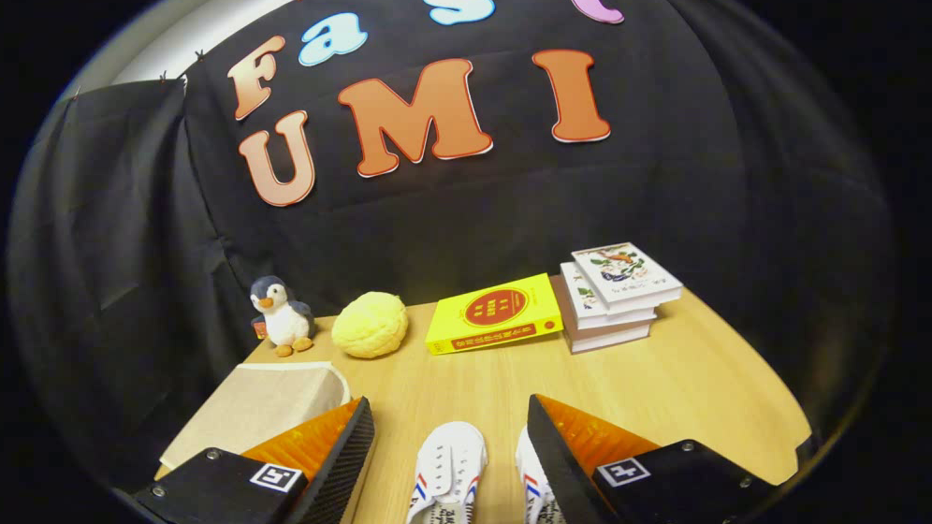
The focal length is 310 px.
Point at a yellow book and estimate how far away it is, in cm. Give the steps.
Location: (498, 314)
Edges: (429, 330), (556, 301)
Span in pixels = sqrt((556 - 429)^2 + (330 - 301)^2) = 130 px
Real span: about 25.9 cm
Depth = focal length * real span / span in pixels = 310 * 25.9 / 130 = 61.8 cm
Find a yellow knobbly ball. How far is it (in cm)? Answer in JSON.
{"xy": [369, 328], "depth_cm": 59.7}
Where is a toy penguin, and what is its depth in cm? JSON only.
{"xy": [285, 319], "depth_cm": 70.4}
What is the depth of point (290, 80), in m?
0.70
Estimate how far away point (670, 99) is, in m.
0.55
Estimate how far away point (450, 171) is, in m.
0.77
